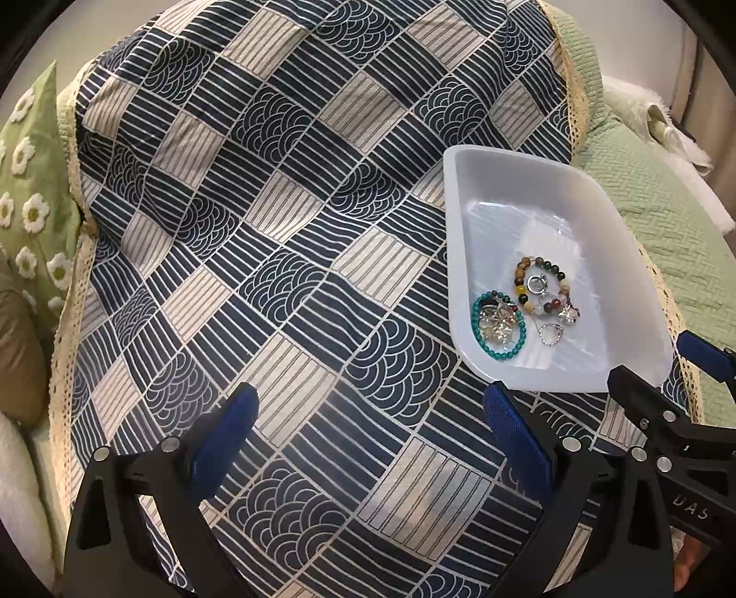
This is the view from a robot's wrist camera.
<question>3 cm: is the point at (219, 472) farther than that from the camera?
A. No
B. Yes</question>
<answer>B. Yes</answer>
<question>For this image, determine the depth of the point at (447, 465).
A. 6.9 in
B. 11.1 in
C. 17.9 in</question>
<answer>A. 6.9 in</answer>
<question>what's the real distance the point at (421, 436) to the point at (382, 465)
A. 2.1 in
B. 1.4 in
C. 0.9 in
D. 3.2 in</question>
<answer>B. 1.4 in</answer>
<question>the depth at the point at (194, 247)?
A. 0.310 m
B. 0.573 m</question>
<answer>A. 0.310 m</answer>
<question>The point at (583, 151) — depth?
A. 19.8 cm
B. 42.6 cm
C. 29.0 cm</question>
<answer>C. 29.0 cm</answer>
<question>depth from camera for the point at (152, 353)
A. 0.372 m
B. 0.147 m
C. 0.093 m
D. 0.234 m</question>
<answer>D. 0.234 m</answer>
